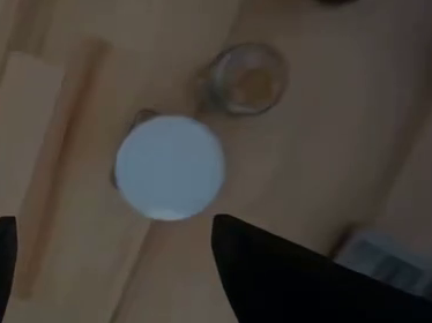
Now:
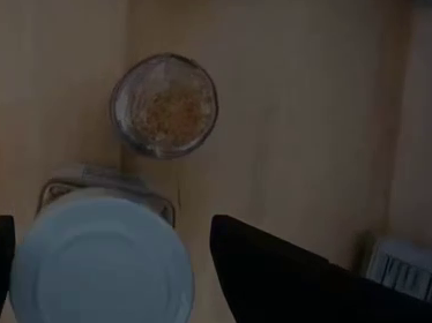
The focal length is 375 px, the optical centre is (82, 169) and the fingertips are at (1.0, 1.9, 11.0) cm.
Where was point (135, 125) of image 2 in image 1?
[225, 84]
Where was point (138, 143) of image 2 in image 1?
[221, 97]
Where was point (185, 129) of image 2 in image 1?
[259, 95]
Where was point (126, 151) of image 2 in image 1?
[201, 107]
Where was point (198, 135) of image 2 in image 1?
[264, 104]
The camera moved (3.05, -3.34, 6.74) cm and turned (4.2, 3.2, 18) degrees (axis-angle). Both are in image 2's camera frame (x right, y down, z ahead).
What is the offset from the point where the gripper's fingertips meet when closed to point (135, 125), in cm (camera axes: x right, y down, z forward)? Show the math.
Match in image 1: (225, 84)
Lens distortion: small
Without the rotation = (225, 84) rotated by (-4.2, -3.2, -18) degrees = (172, 78)
Parallax in y = 78 - 125 = -47 px
Pixels from centre = 78 - 169 = -91 px
Depth = (focal length * move down - pixels from centre * move ahead) / parallax = (375 * (-3.34) - (-91) * 6.74) / (-47) = (-1252.5 - (-613.34)) / (-47) = -639.16 / (-47) = 13.6 cm
Right of the camera = (x - centre x) * depth / focal length = (135 - 82) * 13.6 / 375 = 1.9 cm
Down from the camera = (y - centre y) * depth / focal length = (125 - 169) * 13.6 / 375 = -1.6 cm
Offset = (right, down, depth) - fingertips = (1.9, -1.6, 13.6) - (1.0, 1.9, 11.0) = (0.9, -3.5, 2.6) cm
Would the fingertips close on that exact spot? no
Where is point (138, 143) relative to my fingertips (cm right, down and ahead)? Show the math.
Match in image 1: (221, 97)
Lens distortion: small
Without the rotation = (221, 97) rotated by (-4.2, -3.2, -18) degrees = (172, 91)
Parallax in y = 91 - 143 = -52 px
Pixels from centre = 91 - 169 = -78 px
Depth = (focal length * move down - pixels from centre * move ahead) / parallax = (375 * (-3.34) - (-78) * 6.74) / (-52) = (-1252.5 - (-525.72)) / (-52) = -726.78 / (-52) = 14.0 cm
Right of the camera = (x - centre x) * depth / focal length = (138 - 82) * 14.0 / 375 = 2.1 cm
Down from the camera = (y - centre y) * depth / focal length = (143 - 169) * 14.0 / 375 = -1.0 cm
Offset = (right, down, depth) - fingertips = (2.1, -1.0, 14.0) - (1.0, 1.9, 11.0) = (1.1, -2.9, 3.0) cm
Would the fingertips close on that exact spot? no
